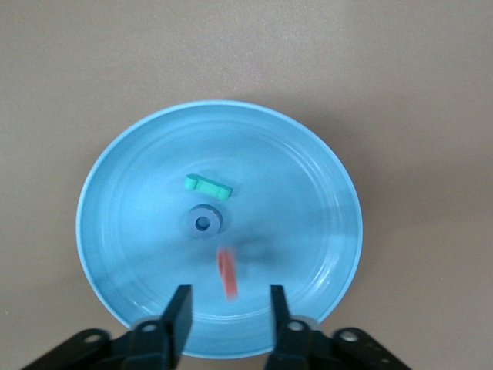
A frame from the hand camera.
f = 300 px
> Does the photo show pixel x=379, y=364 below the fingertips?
yes
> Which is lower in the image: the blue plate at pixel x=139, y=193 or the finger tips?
the finger tips
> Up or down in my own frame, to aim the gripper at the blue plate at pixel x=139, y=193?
up
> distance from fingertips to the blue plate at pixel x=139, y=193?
4.0 in
